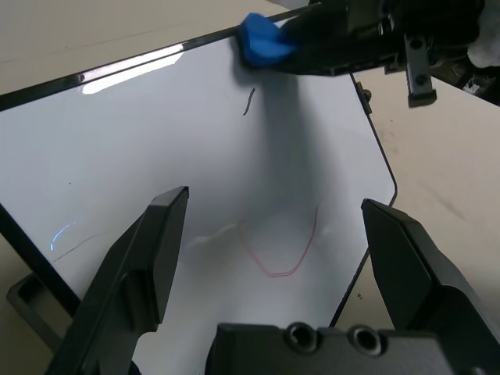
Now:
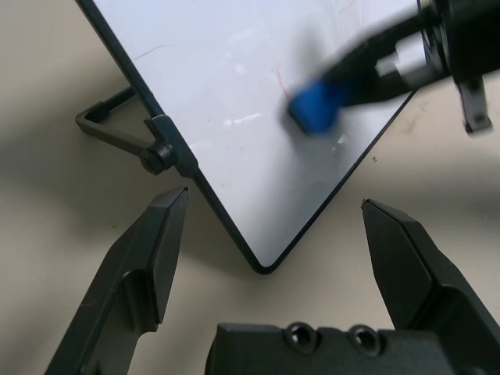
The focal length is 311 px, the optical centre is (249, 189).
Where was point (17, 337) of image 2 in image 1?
out of view
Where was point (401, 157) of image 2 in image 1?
hidden
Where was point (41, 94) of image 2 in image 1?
out of view
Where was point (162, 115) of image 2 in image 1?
hidden
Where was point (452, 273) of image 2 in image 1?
on the gripper
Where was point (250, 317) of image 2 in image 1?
out of view
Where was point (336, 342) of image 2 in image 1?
on the gripper
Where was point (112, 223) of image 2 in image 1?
out of view
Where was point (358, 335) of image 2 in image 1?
on the gripper
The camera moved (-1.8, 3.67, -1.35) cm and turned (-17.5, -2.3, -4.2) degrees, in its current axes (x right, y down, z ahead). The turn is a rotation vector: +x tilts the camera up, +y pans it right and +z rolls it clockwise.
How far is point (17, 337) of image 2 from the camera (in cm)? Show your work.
Same point in image 1: out of view, so can't triangulate
Depth ≈ 15.1 cm
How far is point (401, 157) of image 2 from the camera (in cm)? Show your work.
Same point in image 1: hidden, so can't triangulate
Depth ≈ 26.5 cm
